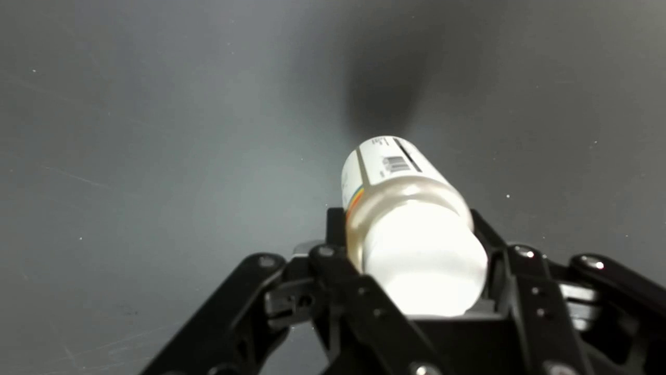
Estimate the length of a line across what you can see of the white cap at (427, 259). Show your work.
Real size: about 4.4 cm
Edge pixels: (385, 214), (470, 306)
Size in the image = sqrt((470 - 385)^2 + (306 - 214)^2) = 125 px
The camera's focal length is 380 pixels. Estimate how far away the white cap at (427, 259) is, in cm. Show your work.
Depth = focal length * real size / size in the image = 380 * 4.4 / 125 = 13.4 cm
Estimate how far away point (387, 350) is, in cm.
7.5
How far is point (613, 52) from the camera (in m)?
0.268
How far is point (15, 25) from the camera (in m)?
0.247
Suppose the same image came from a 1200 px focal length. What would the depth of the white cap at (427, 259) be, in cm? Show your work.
Depth = focal length * real size / size in the image = 1200 * 4.4 / 125 = 42.2 cm
